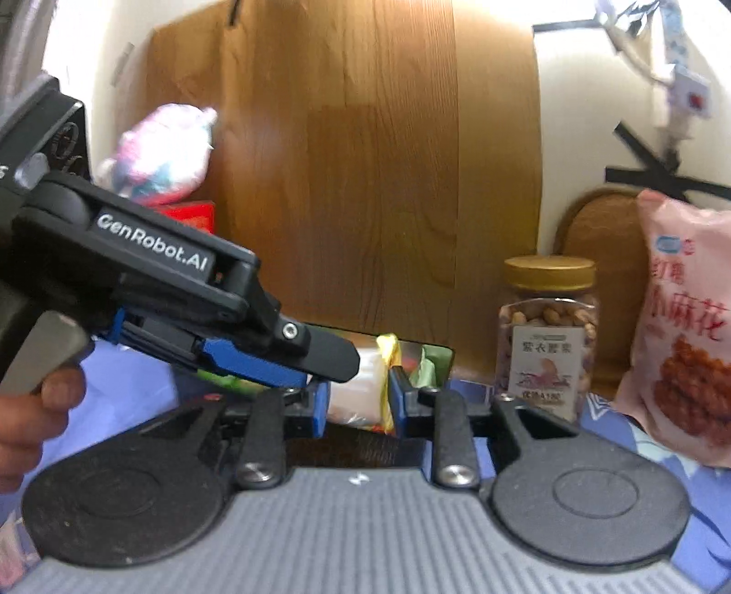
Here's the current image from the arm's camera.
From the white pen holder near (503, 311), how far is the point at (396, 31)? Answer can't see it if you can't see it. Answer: can't see it
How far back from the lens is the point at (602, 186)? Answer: 274 mm
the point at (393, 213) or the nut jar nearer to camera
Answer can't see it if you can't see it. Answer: The nut jar
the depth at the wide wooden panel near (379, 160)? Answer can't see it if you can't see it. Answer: 353 mm
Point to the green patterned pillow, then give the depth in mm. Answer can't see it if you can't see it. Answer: can't see it
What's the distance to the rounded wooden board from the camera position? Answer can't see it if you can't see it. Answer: 280 mm
